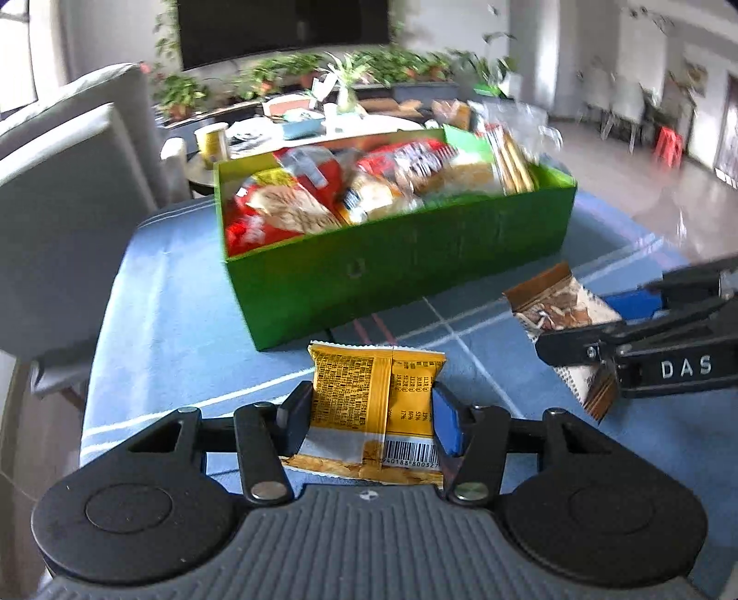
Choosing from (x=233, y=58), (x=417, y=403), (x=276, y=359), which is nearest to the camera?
(x=417, y=403)

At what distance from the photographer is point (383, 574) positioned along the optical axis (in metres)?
0.040

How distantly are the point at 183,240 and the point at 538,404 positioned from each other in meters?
0.349

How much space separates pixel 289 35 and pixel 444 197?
8.140ft

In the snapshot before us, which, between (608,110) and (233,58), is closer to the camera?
(233,58)

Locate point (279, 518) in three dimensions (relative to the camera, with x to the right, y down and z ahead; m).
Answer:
(-0.016, 0.036, 0.051)

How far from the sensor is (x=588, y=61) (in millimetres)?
2929

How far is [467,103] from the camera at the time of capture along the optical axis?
250.1 centimetres

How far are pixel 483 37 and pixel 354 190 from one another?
10.200 ft

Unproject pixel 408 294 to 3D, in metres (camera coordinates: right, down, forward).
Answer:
(0.027, -0.011, 0.231)

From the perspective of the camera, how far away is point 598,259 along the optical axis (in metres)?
0.272

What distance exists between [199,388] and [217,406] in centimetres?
2.0

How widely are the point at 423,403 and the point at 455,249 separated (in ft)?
0.402

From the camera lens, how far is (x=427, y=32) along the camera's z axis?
217.2 cm

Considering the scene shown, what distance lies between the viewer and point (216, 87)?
1.853 metres

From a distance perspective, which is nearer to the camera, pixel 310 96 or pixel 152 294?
pixel 152 294

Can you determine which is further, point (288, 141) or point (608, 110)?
point (608, 110)

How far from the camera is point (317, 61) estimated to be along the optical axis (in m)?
1.939

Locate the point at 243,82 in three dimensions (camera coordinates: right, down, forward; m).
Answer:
(-0.838, -1.524, 1.849)

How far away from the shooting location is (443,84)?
2.318 metres

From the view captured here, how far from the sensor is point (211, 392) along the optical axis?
0.604 ft

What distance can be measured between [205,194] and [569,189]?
80.2cm

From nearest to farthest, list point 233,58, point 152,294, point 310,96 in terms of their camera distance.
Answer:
1. point 152,294
2. point 310,96
3. point 233,58
